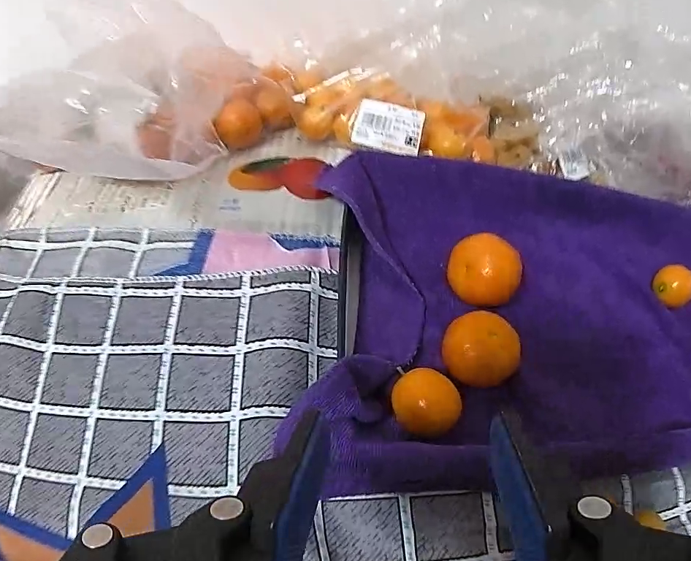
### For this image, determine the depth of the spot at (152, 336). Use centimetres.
24.1cm

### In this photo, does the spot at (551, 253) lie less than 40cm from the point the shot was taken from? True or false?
true

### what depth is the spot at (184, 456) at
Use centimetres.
19.9cm

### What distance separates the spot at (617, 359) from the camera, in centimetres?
24.5cm

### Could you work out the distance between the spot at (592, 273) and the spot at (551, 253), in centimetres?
3.3cm

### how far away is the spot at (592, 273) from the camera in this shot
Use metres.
0.288m

